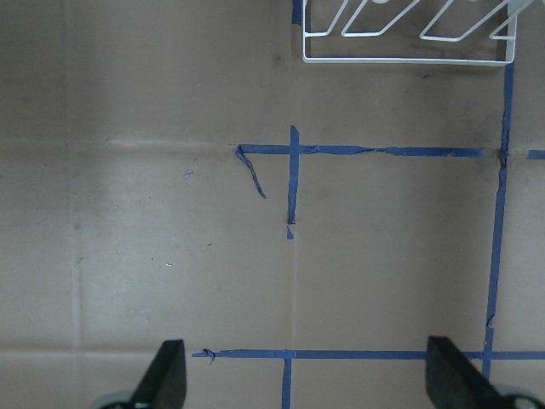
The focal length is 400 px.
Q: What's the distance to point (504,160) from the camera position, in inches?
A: 17.7 inches
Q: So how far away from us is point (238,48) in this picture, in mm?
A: 431 millimeters
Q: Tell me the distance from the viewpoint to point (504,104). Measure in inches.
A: 17.4 inches
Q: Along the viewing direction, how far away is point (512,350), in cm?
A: 47.2 centimeters
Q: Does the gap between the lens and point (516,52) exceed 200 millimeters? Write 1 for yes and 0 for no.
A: 1
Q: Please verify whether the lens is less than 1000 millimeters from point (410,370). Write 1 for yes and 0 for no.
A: 1
